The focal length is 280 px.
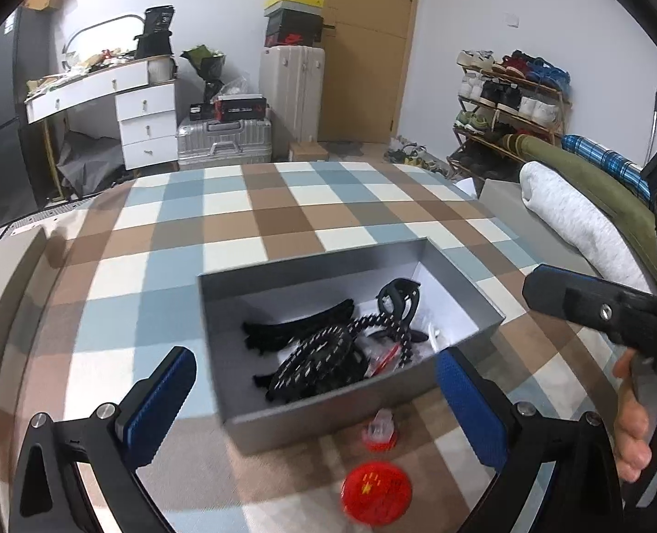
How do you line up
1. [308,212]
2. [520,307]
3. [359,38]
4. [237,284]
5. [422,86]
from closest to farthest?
[237,284], [520,307], [308,212], [359,38], [422,86]

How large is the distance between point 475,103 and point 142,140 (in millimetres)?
1870

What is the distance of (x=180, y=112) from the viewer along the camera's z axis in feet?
4.34

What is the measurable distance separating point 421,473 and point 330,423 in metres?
0.07

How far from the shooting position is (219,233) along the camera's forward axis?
305 mm

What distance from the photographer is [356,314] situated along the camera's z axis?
233 mm

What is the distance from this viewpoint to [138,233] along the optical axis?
0.949ft

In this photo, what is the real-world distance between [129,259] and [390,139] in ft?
8.20

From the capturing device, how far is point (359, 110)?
205.9cm

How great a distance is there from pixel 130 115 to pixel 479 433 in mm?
1731

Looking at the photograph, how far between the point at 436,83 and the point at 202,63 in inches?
65.03

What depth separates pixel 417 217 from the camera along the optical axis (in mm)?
398

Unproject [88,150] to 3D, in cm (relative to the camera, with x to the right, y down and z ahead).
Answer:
(-151.5, -75.4, 119.8)

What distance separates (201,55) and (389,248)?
174.2cm

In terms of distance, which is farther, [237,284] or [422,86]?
[422,86]

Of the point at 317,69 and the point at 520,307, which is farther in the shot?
the point at 317,69

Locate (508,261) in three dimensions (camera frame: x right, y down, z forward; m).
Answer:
(0.256, -0.008, 0.345)

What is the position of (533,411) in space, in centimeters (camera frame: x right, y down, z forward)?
(6.1, 4.3, 5.9)

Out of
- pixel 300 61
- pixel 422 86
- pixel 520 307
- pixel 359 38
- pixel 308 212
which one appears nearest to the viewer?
pixel 520 307

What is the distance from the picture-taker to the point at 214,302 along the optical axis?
0.18 meters

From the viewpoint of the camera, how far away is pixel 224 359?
184 millimetres

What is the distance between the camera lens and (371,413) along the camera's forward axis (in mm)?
160
